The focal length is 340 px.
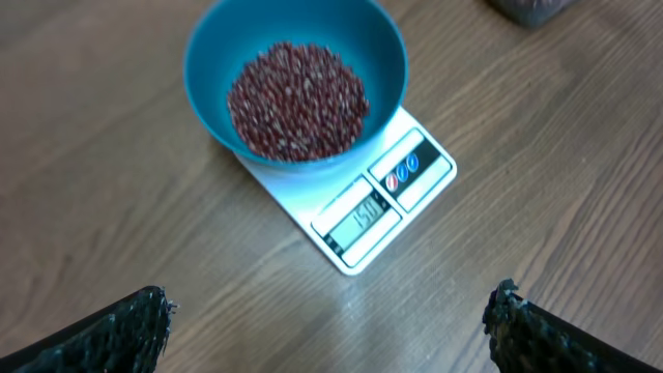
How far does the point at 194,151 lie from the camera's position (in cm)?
33.5

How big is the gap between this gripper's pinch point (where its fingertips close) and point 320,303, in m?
0.214

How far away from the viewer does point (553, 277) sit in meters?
0.313

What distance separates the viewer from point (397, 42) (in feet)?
0.863

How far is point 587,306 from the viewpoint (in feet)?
1.006

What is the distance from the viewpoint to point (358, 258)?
0.295 m

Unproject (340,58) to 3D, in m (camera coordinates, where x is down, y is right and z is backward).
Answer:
(-0.122, 0.007, -0.318)

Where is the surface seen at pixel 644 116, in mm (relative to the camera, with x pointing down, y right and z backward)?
(-79, 344, -368)

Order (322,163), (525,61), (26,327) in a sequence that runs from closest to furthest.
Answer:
(322,163) → (26,327) → (525,61)

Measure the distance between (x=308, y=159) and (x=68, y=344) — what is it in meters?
0.228

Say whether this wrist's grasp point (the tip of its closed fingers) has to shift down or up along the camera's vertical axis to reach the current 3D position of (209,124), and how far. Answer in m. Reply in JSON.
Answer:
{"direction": "up", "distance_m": 0.079}

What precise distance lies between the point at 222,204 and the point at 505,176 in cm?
28.2

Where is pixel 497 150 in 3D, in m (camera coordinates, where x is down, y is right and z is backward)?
(-0.039, 0.171, -0.349)

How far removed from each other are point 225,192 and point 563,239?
0.330 metres

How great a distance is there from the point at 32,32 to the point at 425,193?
0.456 m

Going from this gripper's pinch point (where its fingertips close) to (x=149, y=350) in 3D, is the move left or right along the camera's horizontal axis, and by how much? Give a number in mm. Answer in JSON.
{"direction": "left", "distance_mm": 47}

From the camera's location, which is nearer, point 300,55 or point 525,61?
point 300,55

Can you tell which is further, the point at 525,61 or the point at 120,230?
the point at 525,61

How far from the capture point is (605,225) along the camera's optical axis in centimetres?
33.0

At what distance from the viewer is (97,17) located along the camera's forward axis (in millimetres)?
377

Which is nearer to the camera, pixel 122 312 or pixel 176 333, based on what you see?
pixel 122 312

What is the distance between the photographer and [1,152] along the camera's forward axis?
0.327m

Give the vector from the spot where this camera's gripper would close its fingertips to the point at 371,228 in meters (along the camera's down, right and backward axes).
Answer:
(0.003, 0.035, -0.208)

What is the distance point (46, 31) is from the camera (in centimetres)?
36.9

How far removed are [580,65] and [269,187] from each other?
0.379 metres

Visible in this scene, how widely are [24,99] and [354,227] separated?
363mm

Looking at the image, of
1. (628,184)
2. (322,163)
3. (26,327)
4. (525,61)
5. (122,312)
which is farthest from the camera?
(525,61)
